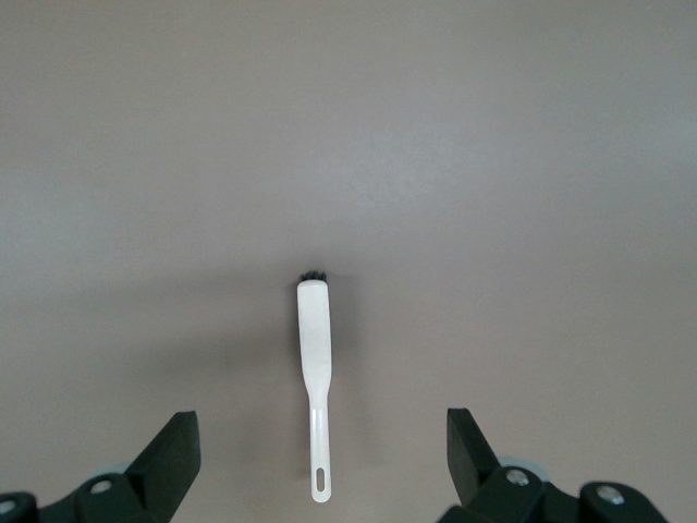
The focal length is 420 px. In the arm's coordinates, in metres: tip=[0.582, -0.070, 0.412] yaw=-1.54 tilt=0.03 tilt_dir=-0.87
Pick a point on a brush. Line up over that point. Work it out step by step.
Brush: pixel (313, 291)
Spot straight below the gripper: (332, 278)
Error right in the image ≈ -0.024 m
Error up in the image ≈ -0.010 m
Image right, in the arm's axes = (cos(yaw), sin(yaw)) = (cos(-1.54), sin(-1.54)) = (0.031, -1.000)
Image up, in the arm's axes = (-sin(yaw), cos(yaw)) = (1.000, 0.031)
Move = error right · image right + error up · image up = -0.024 · (0.031, -1.000) + (-0.010) · (1.000, 0.031) = (-0.011, 0.024) m
Goal = tip + move = (0.582, -0.070) + (-0.011, 0.024) = (0.571, -0.046) m
Distance to move = √((-0.011)² + 0.024²) = 0.026 m
Lined up before moving (within 0.02 m)? 0.026 ≥ 0.02, so no
